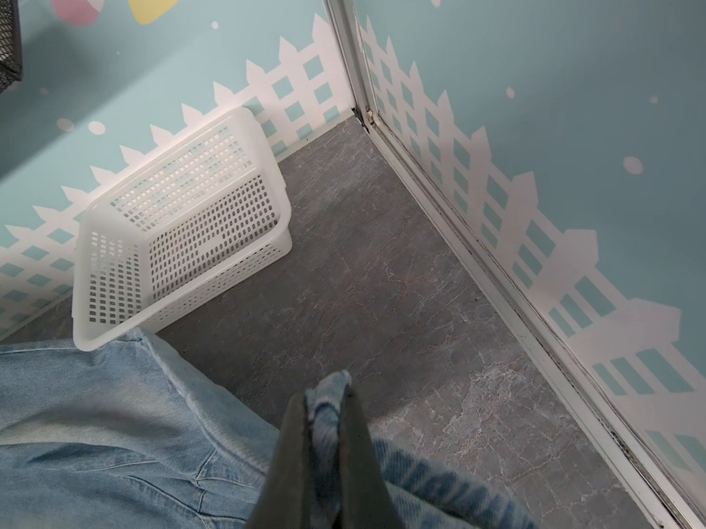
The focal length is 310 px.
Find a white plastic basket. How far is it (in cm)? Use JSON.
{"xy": [186, 228], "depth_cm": 59.9}
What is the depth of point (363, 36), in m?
0.473
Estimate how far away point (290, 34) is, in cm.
47.5
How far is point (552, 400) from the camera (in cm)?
31.7
